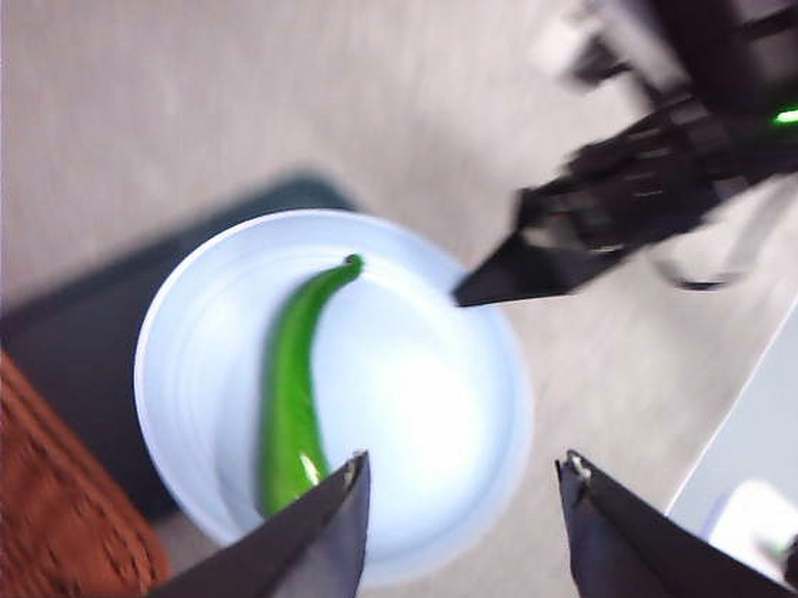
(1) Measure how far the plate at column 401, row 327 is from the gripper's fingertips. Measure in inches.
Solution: Around 12.8 inches, I'd say.
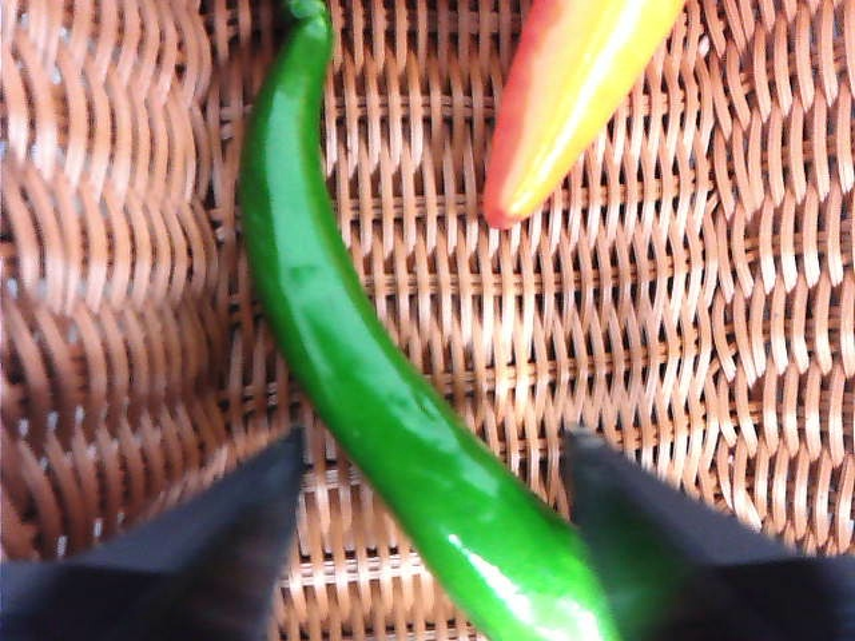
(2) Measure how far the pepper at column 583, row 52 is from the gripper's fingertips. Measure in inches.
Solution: Around 3.7 inches, I'd say.
